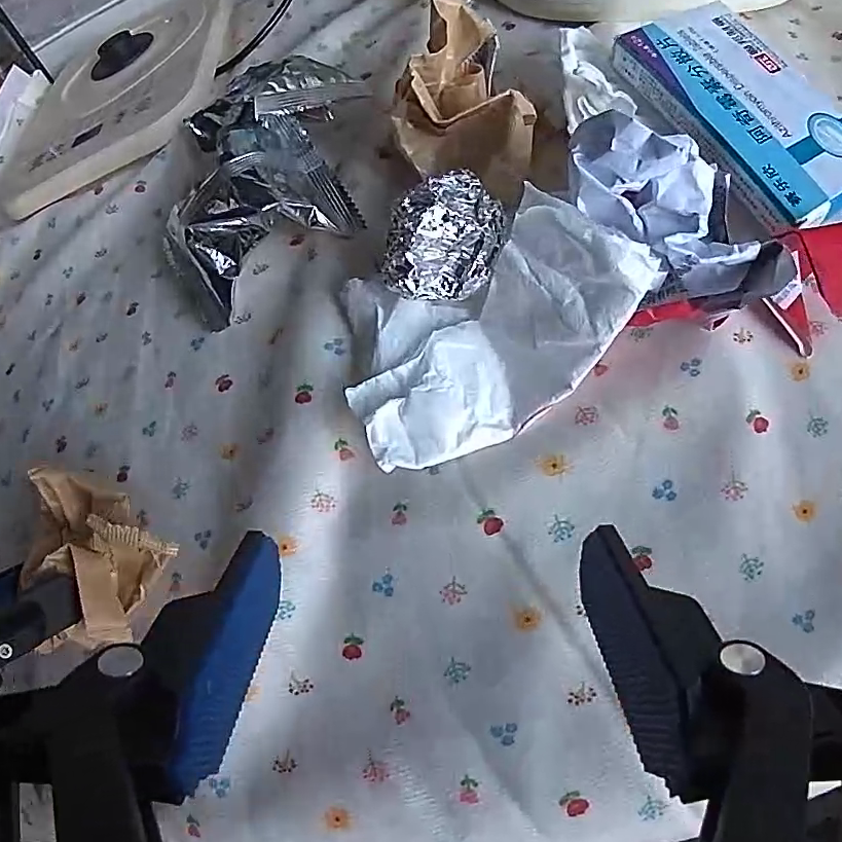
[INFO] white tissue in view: Yes.
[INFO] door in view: No.
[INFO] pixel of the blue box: <746, 113>
